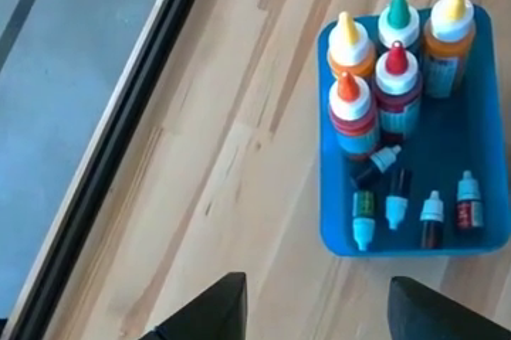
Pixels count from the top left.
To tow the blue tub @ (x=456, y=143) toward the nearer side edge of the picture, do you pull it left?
no

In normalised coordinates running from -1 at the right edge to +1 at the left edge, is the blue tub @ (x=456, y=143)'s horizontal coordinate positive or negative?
negative

